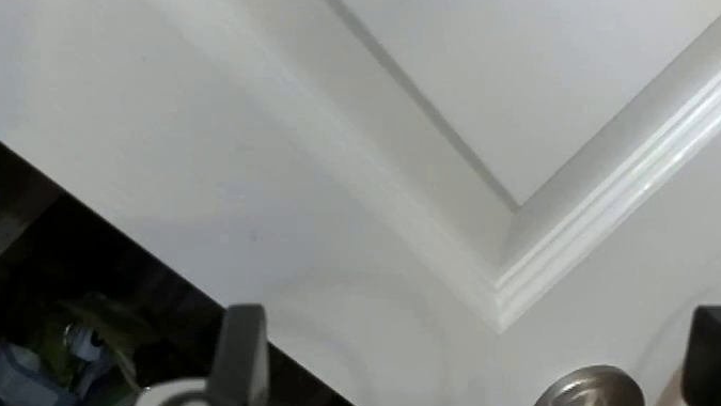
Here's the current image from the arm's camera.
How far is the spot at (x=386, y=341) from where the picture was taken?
0.336 m.

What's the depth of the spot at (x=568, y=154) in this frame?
0.335 m.

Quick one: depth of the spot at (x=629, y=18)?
0.319 m.

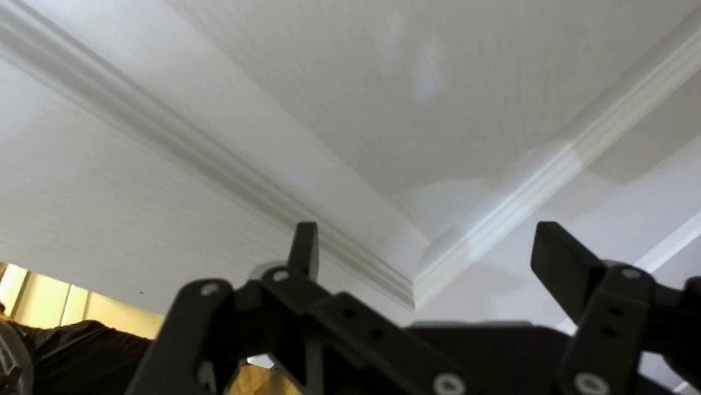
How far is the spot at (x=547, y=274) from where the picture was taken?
0.151 m.

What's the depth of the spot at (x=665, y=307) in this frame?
0.111 m.

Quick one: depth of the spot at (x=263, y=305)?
0.111 m.

